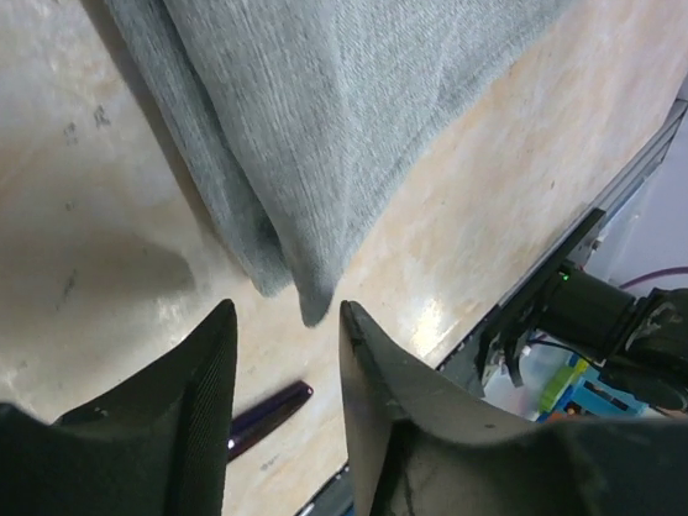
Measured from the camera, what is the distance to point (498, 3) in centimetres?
19.1

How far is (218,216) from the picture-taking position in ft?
0.431

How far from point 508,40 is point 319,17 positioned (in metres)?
0.120

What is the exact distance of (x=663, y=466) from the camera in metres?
0.034

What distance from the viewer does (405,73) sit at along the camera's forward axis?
6.40 inches

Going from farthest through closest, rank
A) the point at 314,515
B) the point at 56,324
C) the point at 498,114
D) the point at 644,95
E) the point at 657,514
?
the point at 644,95, the point at 314,515, the point at 498,114, the point at 56,324, the point at 657,514

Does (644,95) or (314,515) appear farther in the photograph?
(644,95)

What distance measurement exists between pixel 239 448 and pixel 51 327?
0.105 m

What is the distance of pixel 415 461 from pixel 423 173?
168 mm

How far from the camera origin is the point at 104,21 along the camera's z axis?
0.308 feet

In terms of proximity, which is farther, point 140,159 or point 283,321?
point 283,321

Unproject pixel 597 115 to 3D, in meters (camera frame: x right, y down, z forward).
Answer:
(0.170, -0.097, 0.377)

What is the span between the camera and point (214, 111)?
11.1cm

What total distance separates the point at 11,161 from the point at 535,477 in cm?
9.7

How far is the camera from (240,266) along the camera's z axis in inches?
6.24

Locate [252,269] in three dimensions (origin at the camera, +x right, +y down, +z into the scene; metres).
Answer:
(-0.026, 0.003, 0.150)

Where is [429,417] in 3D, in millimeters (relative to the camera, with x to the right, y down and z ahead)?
(11, 21, 74)

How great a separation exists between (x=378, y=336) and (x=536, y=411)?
85.5 cm

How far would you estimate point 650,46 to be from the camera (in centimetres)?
39.6

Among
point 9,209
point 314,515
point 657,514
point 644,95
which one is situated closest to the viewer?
point 657,514

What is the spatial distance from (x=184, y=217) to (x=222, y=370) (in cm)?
4.1

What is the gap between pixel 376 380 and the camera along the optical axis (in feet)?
0.306

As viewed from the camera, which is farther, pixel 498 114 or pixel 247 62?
pixel 498 114
